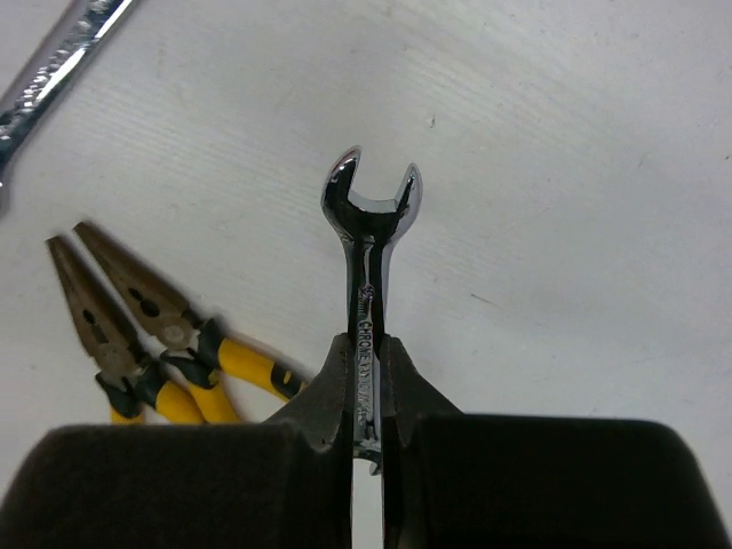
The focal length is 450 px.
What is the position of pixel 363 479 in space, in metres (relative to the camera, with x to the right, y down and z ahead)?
(-0.005, 0.117, 0.259)

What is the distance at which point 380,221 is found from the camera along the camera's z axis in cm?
11.6

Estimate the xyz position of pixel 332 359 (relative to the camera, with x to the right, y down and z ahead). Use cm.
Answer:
(-1.0, 2.2, 11.9)

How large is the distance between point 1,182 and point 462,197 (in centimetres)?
18.9

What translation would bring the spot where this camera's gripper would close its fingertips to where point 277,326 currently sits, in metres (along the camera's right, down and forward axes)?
(-0.043, 0.000, 0.065)

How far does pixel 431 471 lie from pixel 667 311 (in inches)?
8.80

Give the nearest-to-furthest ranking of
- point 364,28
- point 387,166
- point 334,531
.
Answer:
point 334,531
point 364,28
point 387,166

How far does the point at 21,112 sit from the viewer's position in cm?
17.0

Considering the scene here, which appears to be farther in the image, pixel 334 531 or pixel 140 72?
pixel 140 72

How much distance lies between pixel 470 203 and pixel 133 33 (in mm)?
142

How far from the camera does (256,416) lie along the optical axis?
23.6 cm

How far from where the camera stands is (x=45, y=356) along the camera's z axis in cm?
22.0

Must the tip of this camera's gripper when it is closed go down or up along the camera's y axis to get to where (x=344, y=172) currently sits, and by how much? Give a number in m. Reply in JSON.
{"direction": "up", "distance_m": 0.049}

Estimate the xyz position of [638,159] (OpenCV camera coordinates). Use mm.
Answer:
(109, -48, 181)

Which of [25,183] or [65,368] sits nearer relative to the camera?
[25,183]

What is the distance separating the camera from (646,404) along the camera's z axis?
236mm

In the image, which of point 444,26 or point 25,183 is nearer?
point 444,26

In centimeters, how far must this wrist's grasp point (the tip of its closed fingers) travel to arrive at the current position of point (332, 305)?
6.3

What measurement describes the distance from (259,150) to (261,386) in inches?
4.22

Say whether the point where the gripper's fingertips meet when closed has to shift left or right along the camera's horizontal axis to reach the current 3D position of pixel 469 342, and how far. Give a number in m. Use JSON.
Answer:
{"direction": "right", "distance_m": 0.049}

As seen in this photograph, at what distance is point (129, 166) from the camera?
180 millimetres

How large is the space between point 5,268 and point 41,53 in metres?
0.10

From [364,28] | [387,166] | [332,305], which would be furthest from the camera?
[332,305]

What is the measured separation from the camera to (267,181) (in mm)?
184

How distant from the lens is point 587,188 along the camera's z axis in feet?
0.61

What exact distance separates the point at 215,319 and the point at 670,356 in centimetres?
22.4

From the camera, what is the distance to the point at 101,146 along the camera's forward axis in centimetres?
17.7
